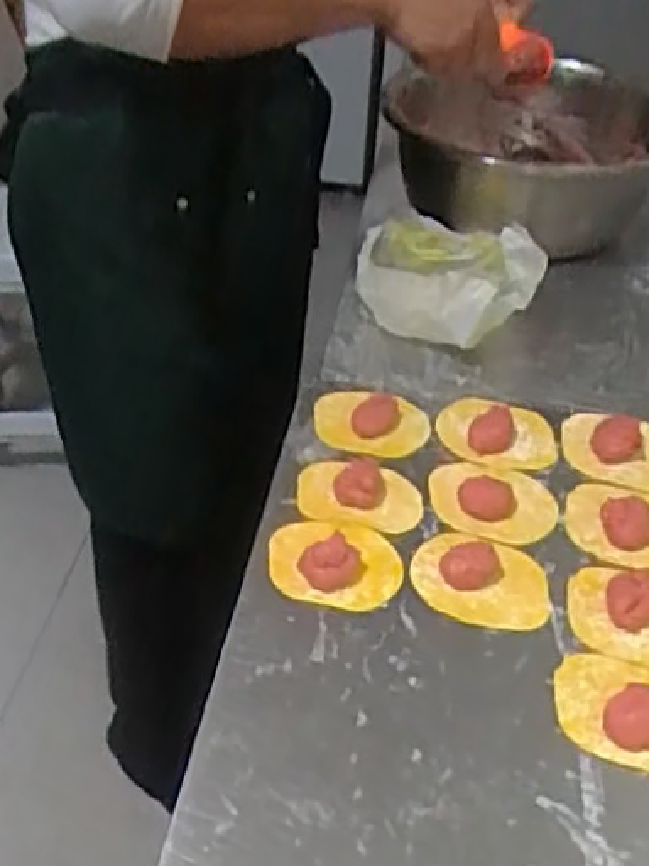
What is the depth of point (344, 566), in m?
0.663
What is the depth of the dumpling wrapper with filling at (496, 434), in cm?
78.0
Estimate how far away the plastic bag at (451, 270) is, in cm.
90.9
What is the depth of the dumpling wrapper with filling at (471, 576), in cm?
66.8
